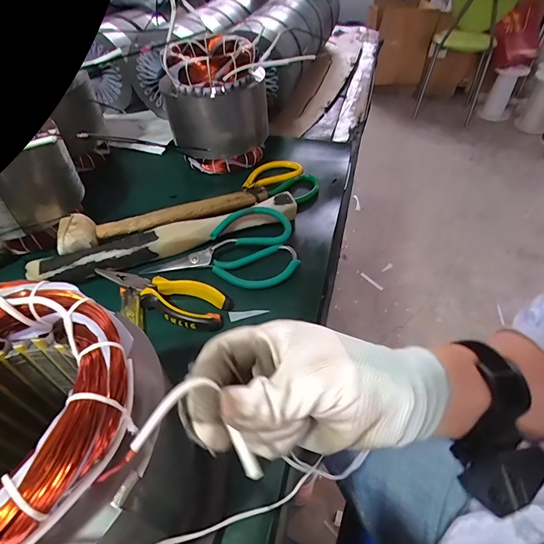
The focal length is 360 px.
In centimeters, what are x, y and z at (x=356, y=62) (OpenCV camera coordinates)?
(23.2, -57.6, 98.2)

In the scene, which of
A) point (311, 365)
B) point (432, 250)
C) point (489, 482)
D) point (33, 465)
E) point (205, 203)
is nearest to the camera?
point (33, 465)

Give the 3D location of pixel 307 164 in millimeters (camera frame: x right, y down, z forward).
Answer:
(61, -186, 618)

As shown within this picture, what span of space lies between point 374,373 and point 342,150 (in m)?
0.511

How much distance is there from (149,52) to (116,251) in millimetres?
439

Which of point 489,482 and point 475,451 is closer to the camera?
point 489,482

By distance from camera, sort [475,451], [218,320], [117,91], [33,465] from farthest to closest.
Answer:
[117,91], [218,320], [475,451], [33,465]

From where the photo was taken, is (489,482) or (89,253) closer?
(489,482)

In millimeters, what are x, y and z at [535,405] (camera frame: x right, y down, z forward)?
(193, 97, 262)

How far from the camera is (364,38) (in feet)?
4.002

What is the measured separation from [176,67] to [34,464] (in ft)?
1.568

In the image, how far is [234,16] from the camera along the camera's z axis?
33.03 inches

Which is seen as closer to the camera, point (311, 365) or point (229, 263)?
point (311, 365)

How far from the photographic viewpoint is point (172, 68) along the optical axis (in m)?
0.473

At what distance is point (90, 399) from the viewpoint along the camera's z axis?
14.7 cm

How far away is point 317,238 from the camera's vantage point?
1.544 feet

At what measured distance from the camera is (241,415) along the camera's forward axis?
0.549ft

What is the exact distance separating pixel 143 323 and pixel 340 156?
430 mm

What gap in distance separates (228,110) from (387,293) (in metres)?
1.084

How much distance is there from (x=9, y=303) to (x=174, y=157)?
482 mm

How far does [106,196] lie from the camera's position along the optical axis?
559 mm

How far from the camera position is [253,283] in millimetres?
417

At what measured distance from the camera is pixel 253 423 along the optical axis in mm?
172
